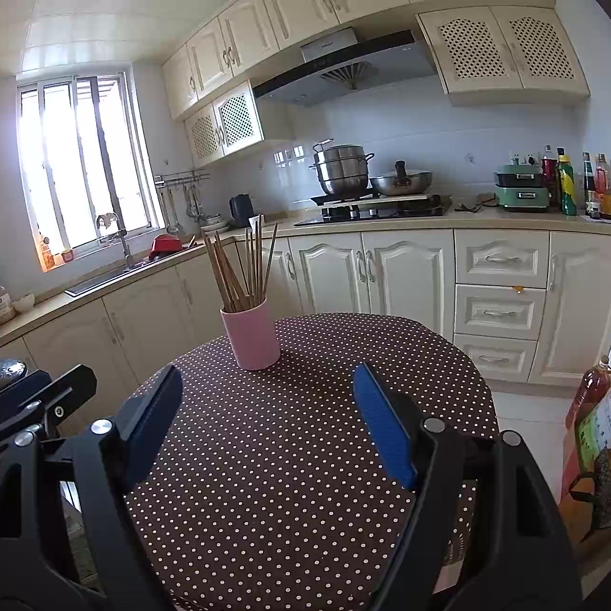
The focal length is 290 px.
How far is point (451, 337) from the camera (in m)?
1.052
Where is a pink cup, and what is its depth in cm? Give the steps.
Location: (252, 334)
Endpoints: (230, 343), (275, 332)
Apparent span = √((275 - 230)² + (343 - 332)²) = 46 px
Actual span ≈ 7.7 cm
Distance from the camera = focal length · actual span / apparent span = 290 · 7.7 / 46 = 48.5 cm
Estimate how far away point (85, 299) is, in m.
1.097
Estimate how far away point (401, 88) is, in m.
1.206
